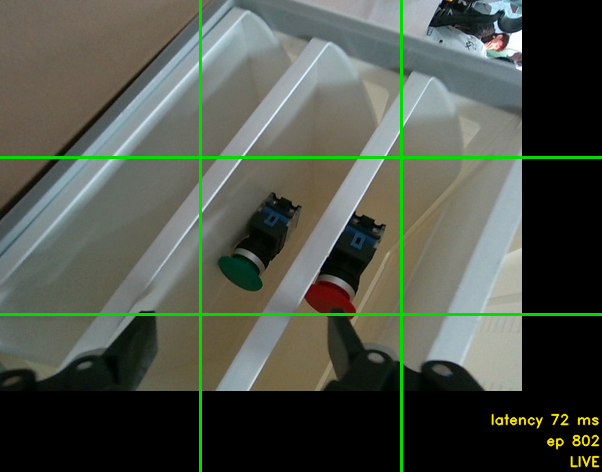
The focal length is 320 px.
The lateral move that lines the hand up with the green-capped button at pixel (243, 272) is 5 millimeters left.
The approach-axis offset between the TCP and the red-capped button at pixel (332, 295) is 54 millimeters.
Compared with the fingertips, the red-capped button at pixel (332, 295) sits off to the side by 59 millimeters right.
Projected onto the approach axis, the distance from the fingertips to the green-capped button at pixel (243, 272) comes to 77 millimeters.
